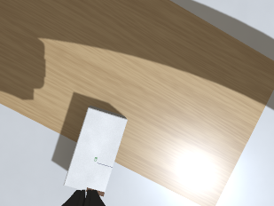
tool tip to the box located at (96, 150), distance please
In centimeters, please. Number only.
11.8
